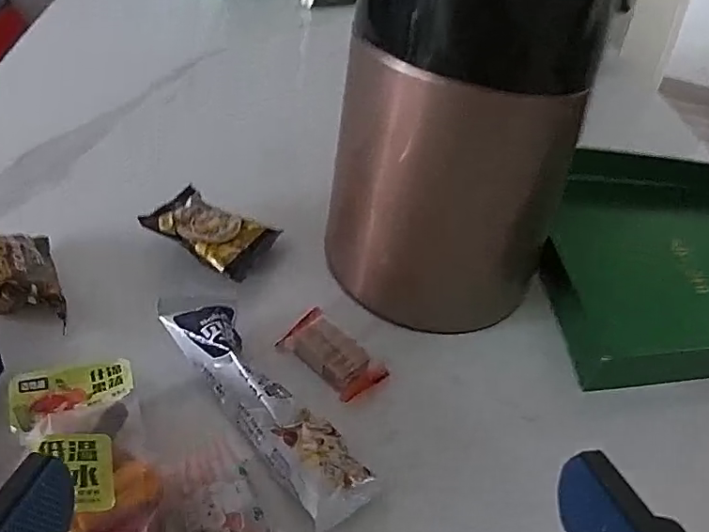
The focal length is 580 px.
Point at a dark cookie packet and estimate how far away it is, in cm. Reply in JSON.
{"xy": [209, 230], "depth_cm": 36.5}
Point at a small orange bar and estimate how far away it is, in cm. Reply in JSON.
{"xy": [331, 357], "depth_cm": 32.2}
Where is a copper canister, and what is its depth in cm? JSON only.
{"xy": [461, 130], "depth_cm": 25.9}
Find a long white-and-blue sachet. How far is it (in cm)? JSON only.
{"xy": [269, 412], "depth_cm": 28.5}
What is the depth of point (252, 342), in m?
0.343
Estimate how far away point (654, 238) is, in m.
0.426
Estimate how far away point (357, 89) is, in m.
0.286
